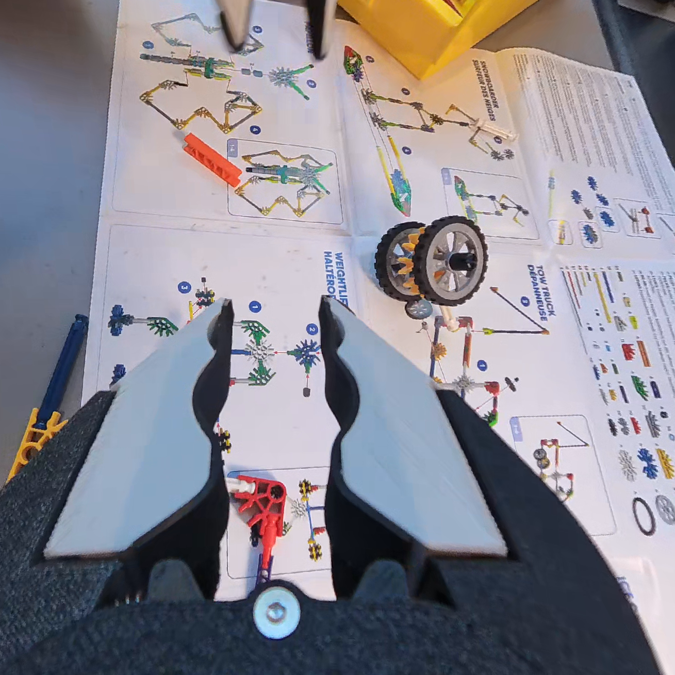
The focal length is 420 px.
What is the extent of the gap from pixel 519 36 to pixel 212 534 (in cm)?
46.6

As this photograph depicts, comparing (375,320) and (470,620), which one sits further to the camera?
(375,320)

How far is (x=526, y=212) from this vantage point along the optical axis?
314 mm

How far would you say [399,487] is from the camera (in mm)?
74

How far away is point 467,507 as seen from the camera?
72mm

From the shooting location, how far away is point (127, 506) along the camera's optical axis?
0.063 metres

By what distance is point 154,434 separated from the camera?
7.7cm

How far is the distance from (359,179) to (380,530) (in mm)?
245

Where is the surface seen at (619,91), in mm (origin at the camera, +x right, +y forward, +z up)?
(238, 403, 213)

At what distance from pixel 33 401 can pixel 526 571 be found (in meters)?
0.194

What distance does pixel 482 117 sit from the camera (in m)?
0.334

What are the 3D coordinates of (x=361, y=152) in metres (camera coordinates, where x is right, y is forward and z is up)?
(0.013, 0.282, 0.122)

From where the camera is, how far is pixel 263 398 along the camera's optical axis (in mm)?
206

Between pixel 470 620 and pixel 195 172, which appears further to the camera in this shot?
pixel 195 172

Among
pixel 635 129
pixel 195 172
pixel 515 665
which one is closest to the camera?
pixel 515 665

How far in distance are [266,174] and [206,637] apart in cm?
24.7

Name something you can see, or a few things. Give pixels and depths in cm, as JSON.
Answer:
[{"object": "large unfolded instruction sheet", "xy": [225, 256], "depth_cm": 22.4}, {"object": "yellow bin", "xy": [418, 4], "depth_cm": 27.7}, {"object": "small red connector", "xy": [261, 499], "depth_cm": 18.8}]

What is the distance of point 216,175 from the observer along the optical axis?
0.783ft
